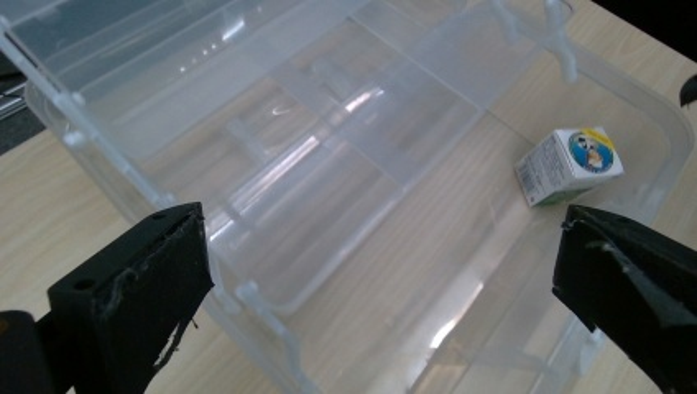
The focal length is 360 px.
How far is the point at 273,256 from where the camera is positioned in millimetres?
295

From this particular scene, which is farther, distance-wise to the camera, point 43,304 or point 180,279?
point 43,304

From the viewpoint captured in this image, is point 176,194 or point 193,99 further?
point 193,99

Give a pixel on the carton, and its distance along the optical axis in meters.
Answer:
(566, 164), 0.286 meters

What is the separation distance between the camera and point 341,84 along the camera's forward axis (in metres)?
0.374

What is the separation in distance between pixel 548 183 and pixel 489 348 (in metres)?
0.149

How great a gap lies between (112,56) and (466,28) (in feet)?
1.280

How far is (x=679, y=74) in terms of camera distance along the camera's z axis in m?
0.434

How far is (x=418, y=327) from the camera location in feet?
0.930

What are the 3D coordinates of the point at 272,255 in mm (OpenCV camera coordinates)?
(-63, 48, 295)

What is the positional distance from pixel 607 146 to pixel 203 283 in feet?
1.067

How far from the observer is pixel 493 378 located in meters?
0.274

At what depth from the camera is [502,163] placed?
0.354m

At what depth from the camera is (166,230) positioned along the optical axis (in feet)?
0.250

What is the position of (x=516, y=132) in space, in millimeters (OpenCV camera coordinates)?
(176, -68, 372)

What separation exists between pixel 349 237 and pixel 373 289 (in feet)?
0.160

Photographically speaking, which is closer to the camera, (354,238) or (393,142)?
(354,238)

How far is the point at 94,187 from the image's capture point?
11.97 inches
